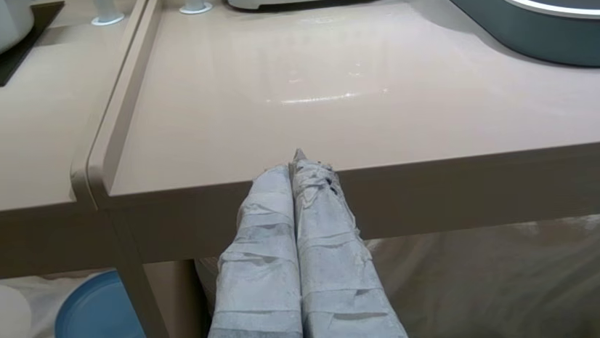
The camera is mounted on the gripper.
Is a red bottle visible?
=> no
